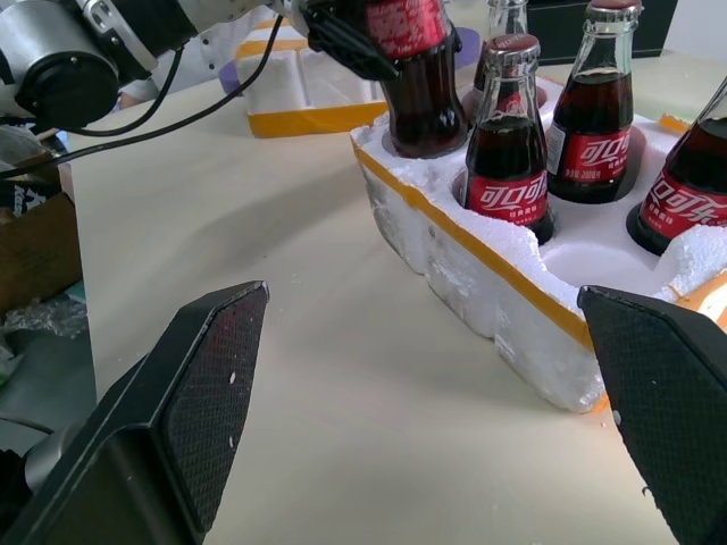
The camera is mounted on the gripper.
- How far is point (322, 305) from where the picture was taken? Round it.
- 0.35 metres
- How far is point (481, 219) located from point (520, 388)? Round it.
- 0.11 metres
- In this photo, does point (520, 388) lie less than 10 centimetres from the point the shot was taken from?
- No
